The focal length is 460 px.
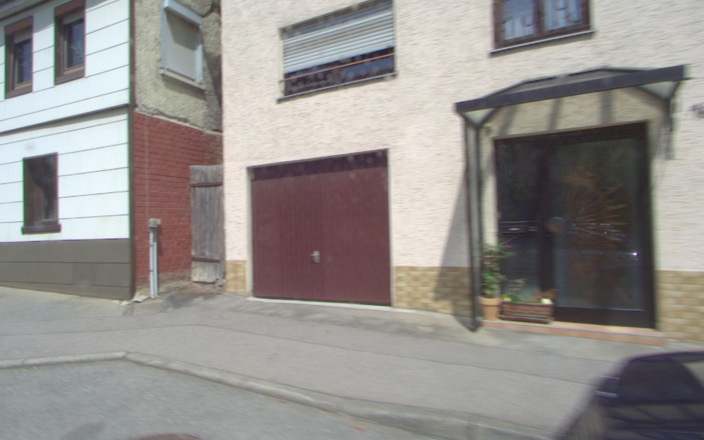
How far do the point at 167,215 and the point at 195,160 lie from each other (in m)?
1.19

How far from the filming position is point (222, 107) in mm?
8853

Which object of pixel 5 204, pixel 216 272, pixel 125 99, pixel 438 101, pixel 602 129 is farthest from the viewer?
pixel 5 204

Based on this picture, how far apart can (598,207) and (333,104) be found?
357 cm

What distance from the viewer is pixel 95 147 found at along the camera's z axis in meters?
7.11

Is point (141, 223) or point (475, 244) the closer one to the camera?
point (475, 244)

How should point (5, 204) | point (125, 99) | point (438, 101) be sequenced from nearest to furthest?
point (438, 101), point (125, 99), point (5, 204)

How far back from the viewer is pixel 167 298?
702 centimetres

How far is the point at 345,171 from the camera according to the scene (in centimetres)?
670

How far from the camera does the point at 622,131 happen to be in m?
5.17

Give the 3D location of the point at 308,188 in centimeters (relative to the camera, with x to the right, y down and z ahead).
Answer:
(-68, -46, 699)

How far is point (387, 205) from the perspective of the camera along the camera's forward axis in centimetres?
634

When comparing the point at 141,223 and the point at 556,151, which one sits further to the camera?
the point at 141,223

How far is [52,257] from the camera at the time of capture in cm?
752

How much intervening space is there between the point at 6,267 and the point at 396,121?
296 inches

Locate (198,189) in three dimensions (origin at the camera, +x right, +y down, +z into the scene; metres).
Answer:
(-2.70, -0.52, 7.90)

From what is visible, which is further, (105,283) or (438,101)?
(105,283)

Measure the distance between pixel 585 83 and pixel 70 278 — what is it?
7695 mm

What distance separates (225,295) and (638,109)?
5972 millimetres

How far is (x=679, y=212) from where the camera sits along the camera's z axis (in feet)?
16.0

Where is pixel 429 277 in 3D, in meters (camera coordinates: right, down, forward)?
(0.97, 0.71, 5.97)

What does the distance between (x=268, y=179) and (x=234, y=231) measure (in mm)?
1024

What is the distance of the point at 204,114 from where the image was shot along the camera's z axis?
8.40m
